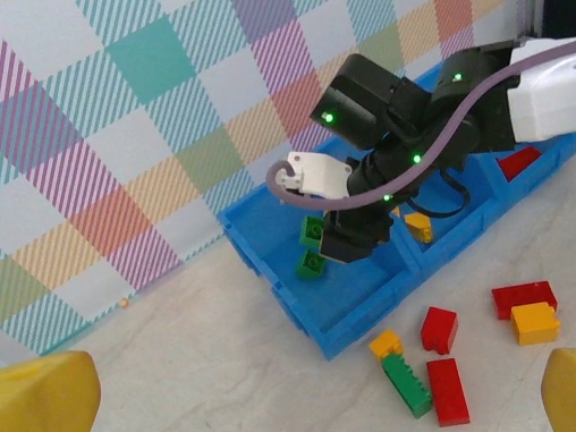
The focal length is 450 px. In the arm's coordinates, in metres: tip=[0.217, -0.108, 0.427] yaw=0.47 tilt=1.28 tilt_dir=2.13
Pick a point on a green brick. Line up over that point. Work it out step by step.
Green brick: at (416, 397)
Going straight down, the gripper lands: below the image
Error right in the image: about -0.002 m
Error up in the image: about 0.155 m
Image right, in the arm's axes = (cos(yaw), sin(yaw)) = (cos(0.47), sin(0.47)) = (0.892, 0.453)
Image up, in the arm's axes = (-sin(yaw), cos(yaw)) = (-0.453, 0.892)
Move = error right * image right + error up * image up = -0.002 * (0.892, 0.453) + 0.155 * (-0.453, 0.892) = (-0.072, 0.137) m
Goal = tip + move = (0.217, -0.108) + (-0.072, 0.137) = (0.145, 0.029) m
Length of the move = sqrt((-0.072)^2 + 0.137^2) = 0.155 m
Already lined up (within 0.02 m)? 0.155 >= 0.02, so no
